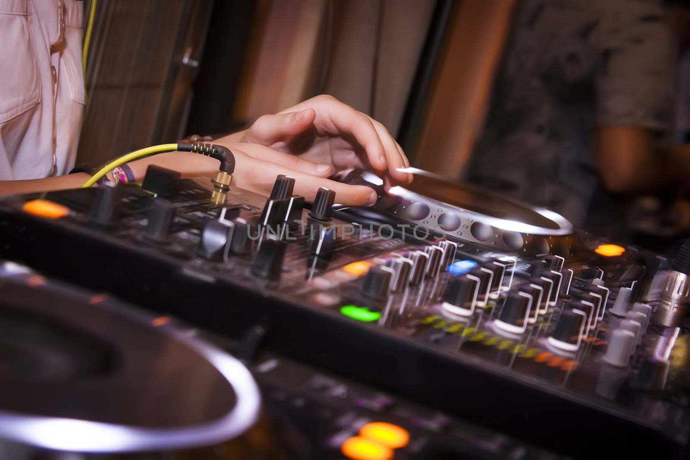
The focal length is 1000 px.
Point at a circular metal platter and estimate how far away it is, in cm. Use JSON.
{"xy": [464, 213], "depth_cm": 77.4}
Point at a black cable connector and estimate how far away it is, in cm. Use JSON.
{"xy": [212, 153], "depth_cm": 71.6}
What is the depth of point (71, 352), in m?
0.454
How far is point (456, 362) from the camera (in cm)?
51.6
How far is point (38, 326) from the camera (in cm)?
45.8
